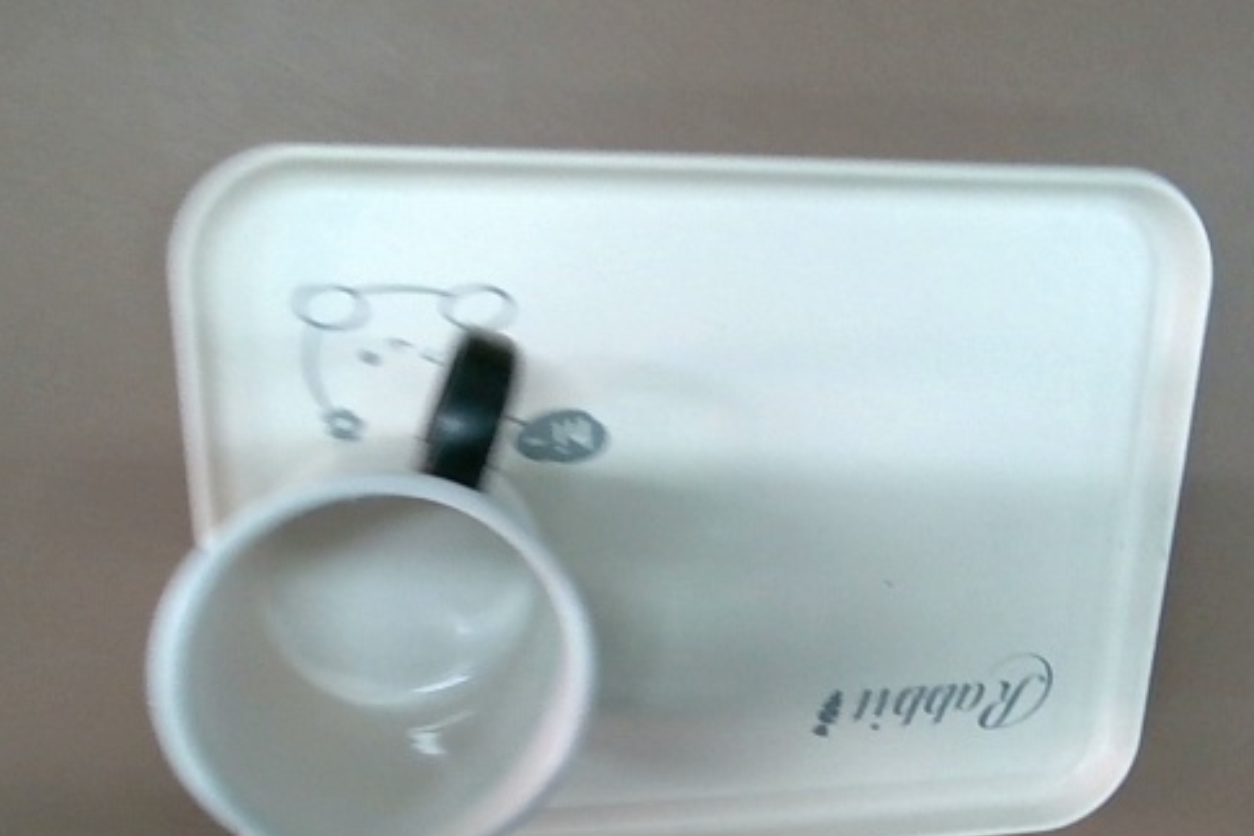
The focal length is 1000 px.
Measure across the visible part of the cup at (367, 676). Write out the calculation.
Actual size ≈ 9.6 cm
Edges: (205, 807), (539, 539)
Size in pixels = √((539 − 205)² + (807 − 539)²) = 428 px
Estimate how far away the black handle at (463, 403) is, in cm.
21.5
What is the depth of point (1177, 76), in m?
0.302
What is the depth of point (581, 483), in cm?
30.4
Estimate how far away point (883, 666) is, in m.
0.338
